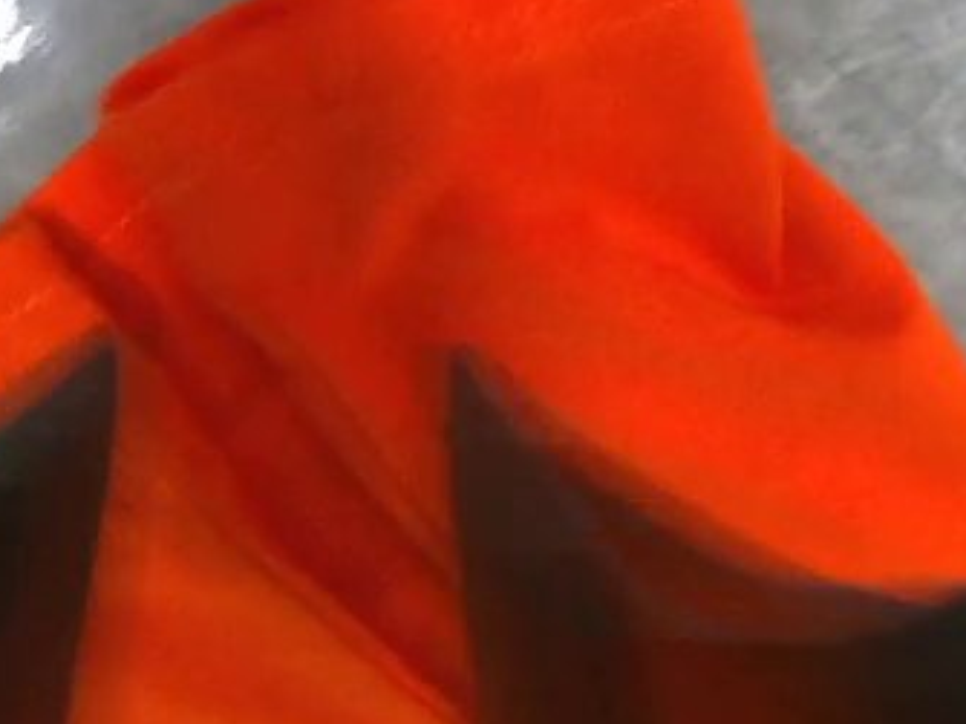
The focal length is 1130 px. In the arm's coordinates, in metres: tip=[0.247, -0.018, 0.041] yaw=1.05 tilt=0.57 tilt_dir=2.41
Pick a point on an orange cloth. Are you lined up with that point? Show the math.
Orange cloth: at (480, 134)
Spot straight below the gripper: (263, 280)
Gap right in the image ≈ 0.034 m
Gap up in the image ≈ 0.024 m
Image right, in the arm's axes = (cos(yaw), sin(yaw)) = (cos(1.05), sin(1.05)) = (0.498, 0.867)
Image up, in the arm's axes = (-sin(yaw), cos(yaw)) = (-0.867, 0.498)
Move = gap right · image right + gap up · image up = 0.034 · (0.498, 0.867) + 0.024 · (-0.867, 0.498) = (-0.004, 0.041) m
Target = tip + move = (0.247, -0.018) + (-0.004, 0.041) = (0.243, 0.023) m
Distance to move = √((-0.004)² + 0.041²) = 0.041 m
Lined up (within 0.02 m)? 0.041 ≥ 0.02, so no
